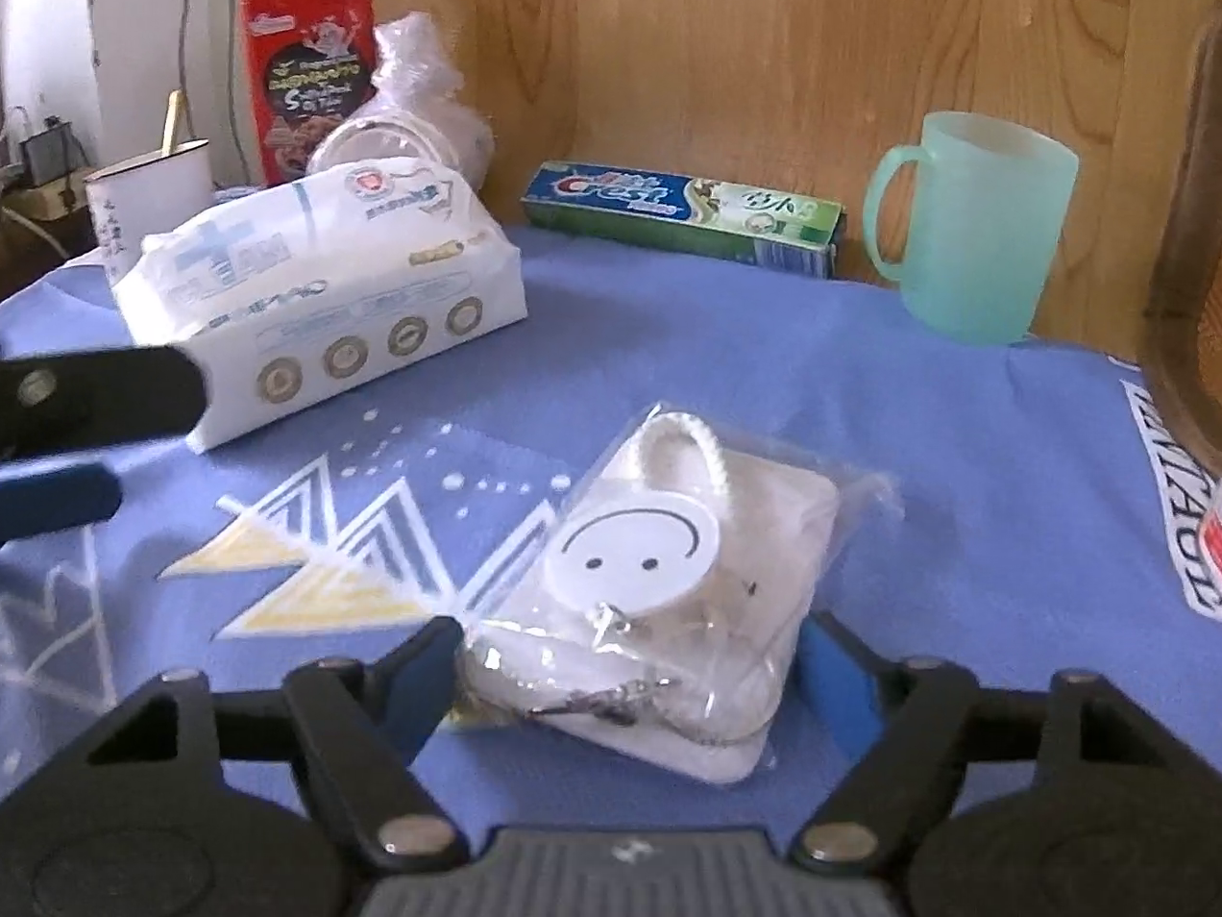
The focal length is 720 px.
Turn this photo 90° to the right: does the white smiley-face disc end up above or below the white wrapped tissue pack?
below
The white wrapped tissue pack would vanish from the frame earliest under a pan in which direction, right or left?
right
